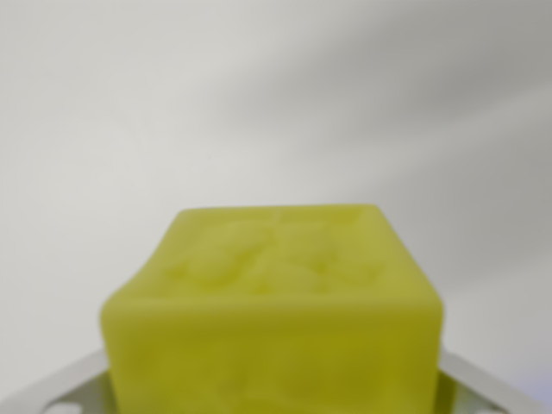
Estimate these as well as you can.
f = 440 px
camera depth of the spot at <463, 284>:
39.2 centimeters
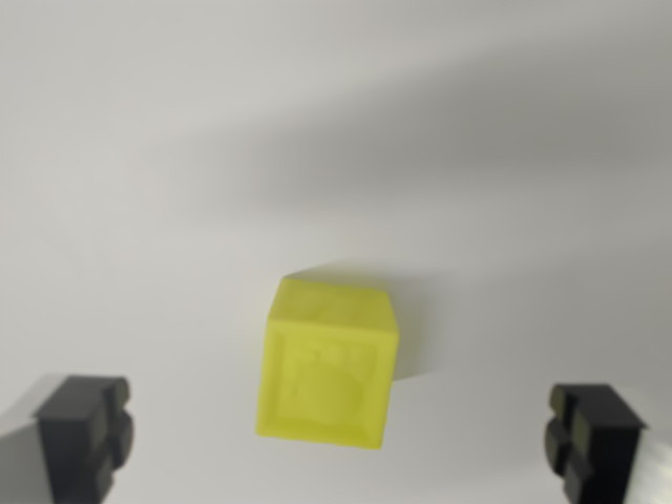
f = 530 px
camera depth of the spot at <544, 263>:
25.9 centimeters
